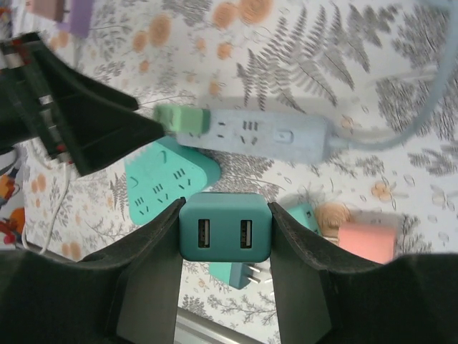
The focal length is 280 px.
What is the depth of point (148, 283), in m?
0.077
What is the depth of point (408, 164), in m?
0.228
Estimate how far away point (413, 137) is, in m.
0.225
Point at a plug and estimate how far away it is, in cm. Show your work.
Pixel: (225, 227)
Edges: (179, 227), (271, 227)
Size in pixels = 271 − 179 = 92 px
True size ≈ 3.8 cm
Distance from the camera = focal length × true size ÷ size in pixels = 280 × 3.8 ÷ 92 = 11.6 cm
